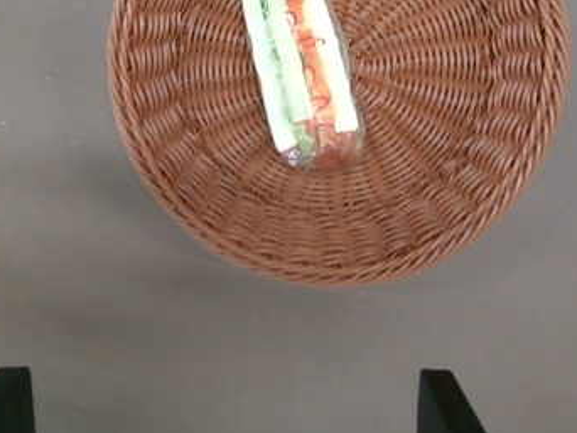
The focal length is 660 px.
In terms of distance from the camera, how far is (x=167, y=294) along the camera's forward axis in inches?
20.34

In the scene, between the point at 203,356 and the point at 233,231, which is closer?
the point at 233,231

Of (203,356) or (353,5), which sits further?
(203,356)

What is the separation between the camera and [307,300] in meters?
0.515

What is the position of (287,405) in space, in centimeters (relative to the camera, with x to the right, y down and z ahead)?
(-0.1, 15.1, 53.9)

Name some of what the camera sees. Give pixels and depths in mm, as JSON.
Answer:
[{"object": "basket", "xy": [444, 9], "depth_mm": 437}, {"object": "sandwich", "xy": [299, 59], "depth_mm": 363}]

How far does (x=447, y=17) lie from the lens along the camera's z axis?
0.438 metres

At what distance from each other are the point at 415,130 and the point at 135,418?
0.323 m

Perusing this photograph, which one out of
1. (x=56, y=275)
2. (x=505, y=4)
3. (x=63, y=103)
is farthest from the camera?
(x=56, y=275)

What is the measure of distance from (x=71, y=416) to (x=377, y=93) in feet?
1.180

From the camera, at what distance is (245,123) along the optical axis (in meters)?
0.466

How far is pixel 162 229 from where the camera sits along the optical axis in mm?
503

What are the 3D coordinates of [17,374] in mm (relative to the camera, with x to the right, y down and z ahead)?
(-61, 36, 149)

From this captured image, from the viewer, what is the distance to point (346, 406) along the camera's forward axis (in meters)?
0.538

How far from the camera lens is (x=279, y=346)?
52.6 cm

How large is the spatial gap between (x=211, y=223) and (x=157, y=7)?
0.490ft

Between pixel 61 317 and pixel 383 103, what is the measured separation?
302 mm

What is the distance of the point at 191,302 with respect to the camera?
20.39 inches
